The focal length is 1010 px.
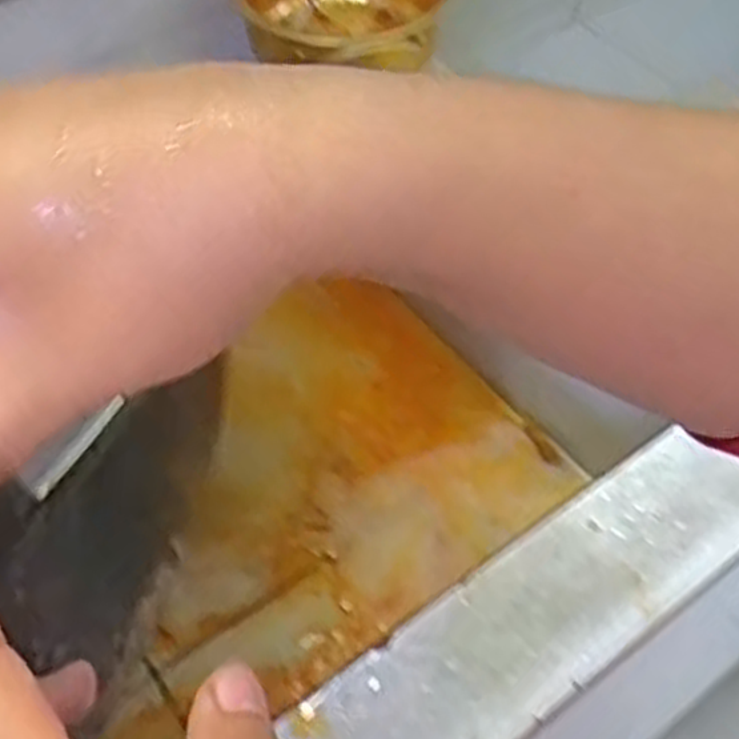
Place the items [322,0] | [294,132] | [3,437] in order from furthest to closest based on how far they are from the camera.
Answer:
[322,0], [3,437], [294,132]

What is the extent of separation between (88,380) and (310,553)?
594 mm

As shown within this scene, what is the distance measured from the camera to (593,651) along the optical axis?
1.738 ft

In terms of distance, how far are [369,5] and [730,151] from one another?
669mm

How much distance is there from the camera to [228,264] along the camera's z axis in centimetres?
19.8

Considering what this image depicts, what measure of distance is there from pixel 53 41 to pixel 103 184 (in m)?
0.620

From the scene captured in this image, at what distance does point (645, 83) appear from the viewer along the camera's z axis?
122.4cm

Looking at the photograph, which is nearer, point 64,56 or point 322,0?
point 64,56

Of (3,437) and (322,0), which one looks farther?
(322,0)

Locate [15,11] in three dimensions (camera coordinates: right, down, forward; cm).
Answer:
(-26.0, -26.3, 72.4)

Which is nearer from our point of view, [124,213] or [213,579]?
[124,213]

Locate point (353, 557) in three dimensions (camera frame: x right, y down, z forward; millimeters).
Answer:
(-12, 143, 782)

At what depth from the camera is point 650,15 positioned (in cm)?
115.0

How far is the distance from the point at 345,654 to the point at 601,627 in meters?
0.256

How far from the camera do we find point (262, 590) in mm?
763

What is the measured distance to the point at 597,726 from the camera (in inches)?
53.75

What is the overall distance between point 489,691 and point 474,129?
379 millimetres

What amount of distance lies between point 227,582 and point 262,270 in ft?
1.965

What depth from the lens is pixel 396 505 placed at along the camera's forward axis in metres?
0.806

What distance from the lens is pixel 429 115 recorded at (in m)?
0.202

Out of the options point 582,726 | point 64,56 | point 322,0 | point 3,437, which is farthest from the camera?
point 582,726

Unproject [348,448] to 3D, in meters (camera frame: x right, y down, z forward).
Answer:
(-0.018, 0.064, 0.837)

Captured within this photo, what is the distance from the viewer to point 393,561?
780mm
